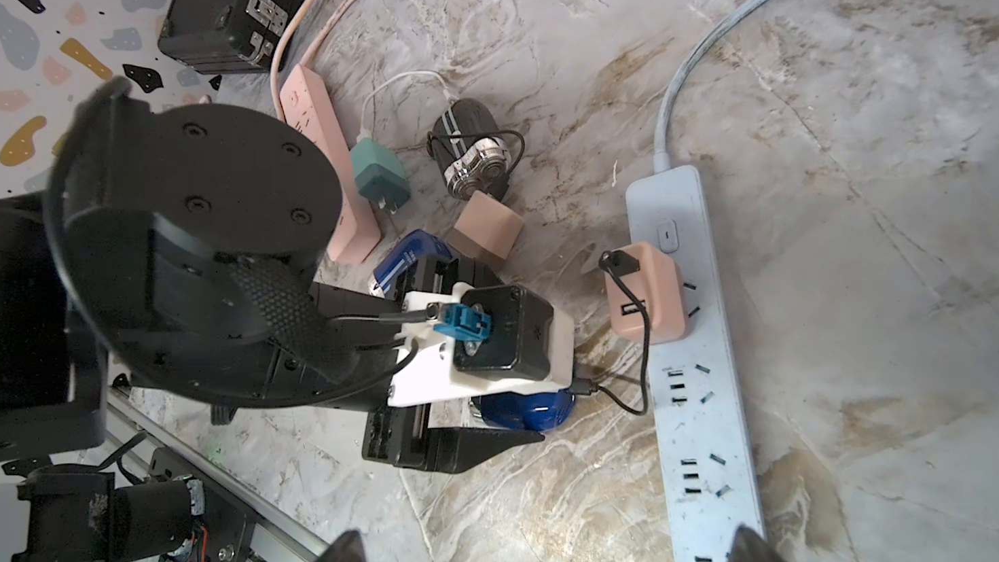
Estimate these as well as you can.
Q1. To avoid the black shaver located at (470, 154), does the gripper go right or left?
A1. right

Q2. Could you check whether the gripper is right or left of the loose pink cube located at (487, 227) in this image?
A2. right

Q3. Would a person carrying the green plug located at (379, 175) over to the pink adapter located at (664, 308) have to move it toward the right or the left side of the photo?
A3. right

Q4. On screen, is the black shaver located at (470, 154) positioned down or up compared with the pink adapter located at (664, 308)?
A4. up

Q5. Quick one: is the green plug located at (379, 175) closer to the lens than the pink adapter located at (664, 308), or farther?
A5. farther

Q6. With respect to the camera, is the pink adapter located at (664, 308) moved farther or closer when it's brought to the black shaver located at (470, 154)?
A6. farther

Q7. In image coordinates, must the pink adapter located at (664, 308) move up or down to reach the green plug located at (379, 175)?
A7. up

